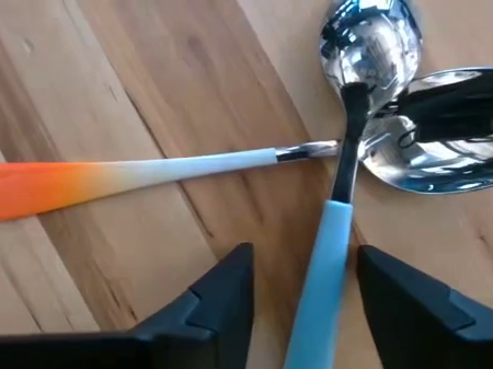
In my own camera frame, to point at the orange-handled spoon seen at (133, 180) I have to go up.
The end effector points straight at the blue-handled spoon seen at (332, 245) after shifting 0.3 cm to the right and 1.1 cm up.
